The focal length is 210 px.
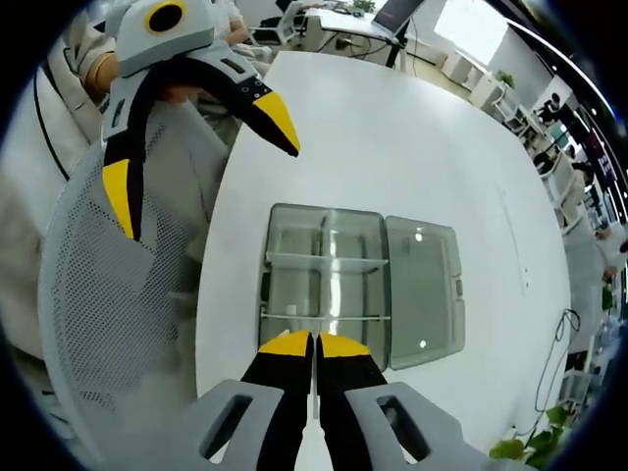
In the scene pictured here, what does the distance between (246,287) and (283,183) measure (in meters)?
0.138

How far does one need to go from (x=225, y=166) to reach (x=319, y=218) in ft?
0.583

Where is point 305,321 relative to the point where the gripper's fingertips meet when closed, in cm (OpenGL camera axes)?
(-1.4, -2.4, -8.2)

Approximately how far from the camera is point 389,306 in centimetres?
18.0

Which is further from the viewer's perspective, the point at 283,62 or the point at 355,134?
the point at 283,62

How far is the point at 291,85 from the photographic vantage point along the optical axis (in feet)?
1.189

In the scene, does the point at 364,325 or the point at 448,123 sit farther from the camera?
the point at 448,123

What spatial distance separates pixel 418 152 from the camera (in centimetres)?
32.6

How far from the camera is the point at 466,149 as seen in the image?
37.0 cm

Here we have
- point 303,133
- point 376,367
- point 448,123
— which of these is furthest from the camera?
point 448,123

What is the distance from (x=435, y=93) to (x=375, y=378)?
0.773 metres

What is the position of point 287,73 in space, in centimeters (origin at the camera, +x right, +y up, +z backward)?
(-6.6, 41.2, -38.8)

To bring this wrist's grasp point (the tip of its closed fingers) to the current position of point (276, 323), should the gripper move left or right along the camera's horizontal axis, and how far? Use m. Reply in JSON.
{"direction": "left", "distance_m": 0.044}

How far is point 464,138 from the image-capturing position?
1.279ft

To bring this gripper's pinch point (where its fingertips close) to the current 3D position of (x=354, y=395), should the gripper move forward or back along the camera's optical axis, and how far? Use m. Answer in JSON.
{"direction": "back", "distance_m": 0.074}

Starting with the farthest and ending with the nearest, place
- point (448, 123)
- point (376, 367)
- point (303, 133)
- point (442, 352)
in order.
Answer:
1. point (448, 123)
2. point (303, 133)
3. point (442, 352)
4. point (376, 367)

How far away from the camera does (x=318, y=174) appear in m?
0.276

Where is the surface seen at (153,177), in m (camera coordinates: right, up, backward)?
(-0.182, 0.071, -0.174)

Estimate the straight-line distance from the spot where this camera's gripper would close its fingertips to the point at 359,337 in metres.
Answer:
0.103

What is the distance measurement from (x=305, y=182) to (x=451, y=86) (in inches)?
168.82

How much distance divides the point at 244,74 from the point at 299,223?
165 millimetres

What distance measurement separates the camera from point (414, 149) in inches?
12.90

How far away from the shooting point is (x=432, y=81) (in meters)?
2.217

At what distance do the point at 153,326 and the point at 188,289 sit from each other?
0.231 feet

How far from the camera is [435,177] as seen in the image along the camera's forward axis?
1.014 ft

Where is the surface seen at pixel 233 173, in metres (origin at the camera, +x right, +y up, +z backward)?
(-0.113, 0.092, -0.262)
